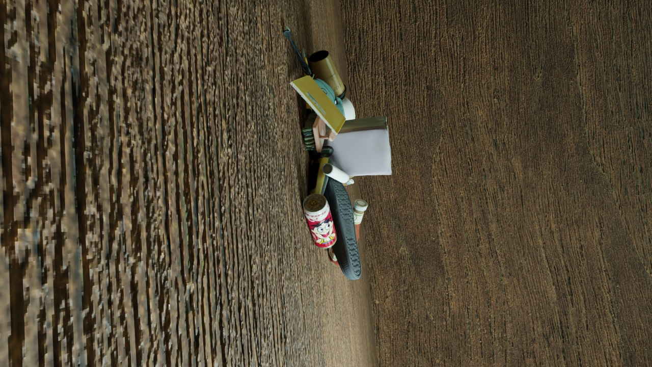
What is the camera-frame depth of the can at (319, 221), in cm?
99.5
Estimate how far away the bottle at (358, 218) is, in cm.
122.1
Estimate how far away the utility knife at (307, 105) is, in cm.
116.5
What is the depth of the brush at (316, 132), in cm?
109.4
